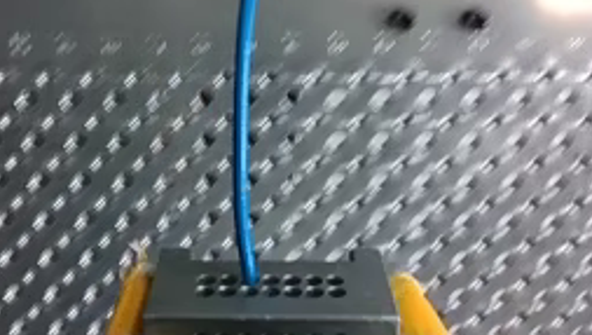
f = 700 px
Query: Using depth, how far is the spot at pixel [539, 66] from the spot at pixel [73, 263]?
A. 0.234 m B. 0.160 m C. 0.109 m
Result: A. 0.234 m
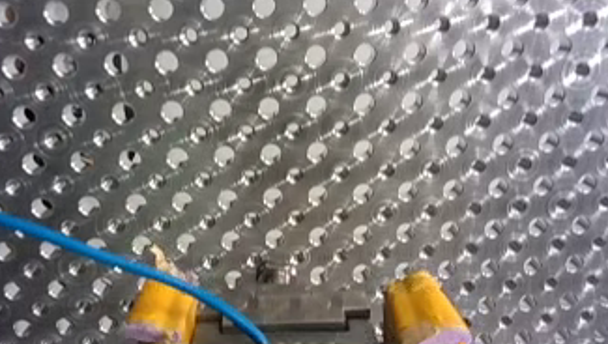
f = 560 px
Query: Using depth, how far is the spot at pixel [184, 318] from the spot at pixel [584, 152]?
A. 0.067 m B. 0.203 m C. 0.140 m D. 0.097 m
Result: B. 0.203 m
